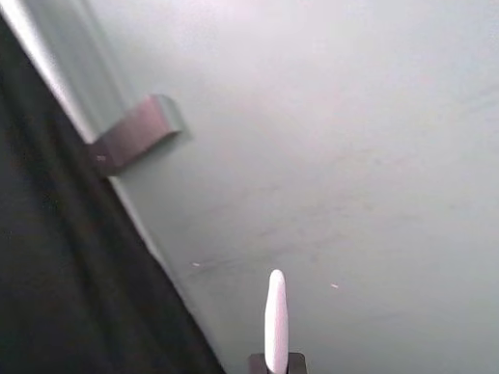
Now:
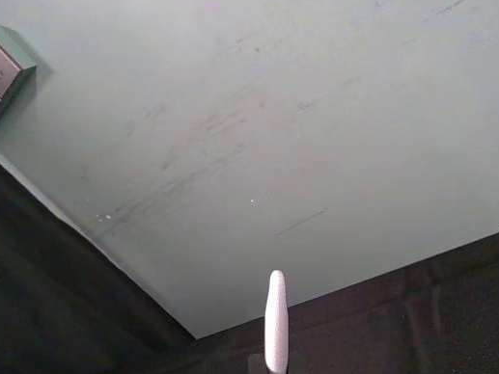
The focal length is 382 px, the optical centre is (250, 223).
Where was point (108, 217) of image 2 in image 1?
[196, 265]
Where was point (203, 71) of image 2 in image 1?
[322, 167]
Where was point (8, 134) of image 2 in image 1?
[135, 175]
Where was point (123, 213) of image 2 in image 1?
[210, 265]
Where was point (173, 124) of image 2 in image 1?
[281, 203]
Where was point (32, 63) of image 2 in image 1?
[178, 128]
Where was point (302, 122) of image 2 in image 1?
[401, 231]
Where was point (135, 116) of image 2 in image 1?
[250, 188]
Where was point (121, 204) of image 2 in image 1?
[211, 257]
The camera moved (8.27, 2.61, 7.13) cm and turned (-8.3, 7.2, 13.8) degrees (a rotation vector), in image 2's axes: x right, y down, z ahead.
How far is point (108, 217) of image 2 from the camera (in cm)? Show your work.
Match in image 1: (196, 265)
Lens distortion: small
Without the rotation = (196, 265) rotated by (8.3, -7.2, -13.8) degrees = (152, 228)
Parallax in x = 152 - 108 = 44 px
Pixels from centre = 152 - 250 = -98 px
Depth = (focal length · move right - pixels from centre · move ahead) / parallax = (382 · 8.27 - (-98) · 7.13) / 44 = (3159.14 - (-698.74)) / 44 = 3857.88 / 44 = 87.7 cm
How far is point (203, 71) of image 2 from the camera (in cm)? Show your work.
Match in image 1: (322, 167)
Lens distortion: small
Without the rotation = (322, 167) rotated by (8.3, -7.2, -13.8) degrees = (253, 100)
Parallax in x = 253 - 203 = 50 px
Pixels from centre = 253 - 250 = 3 px
Depth = (focal length · move right - pixels from centre · move ahead) / parallax = (382 · 8.27 - 3 · 7.13) / 50 = (3159.14 - 21.39) / 50 = 3137.75 / 50 = 62.8 cm
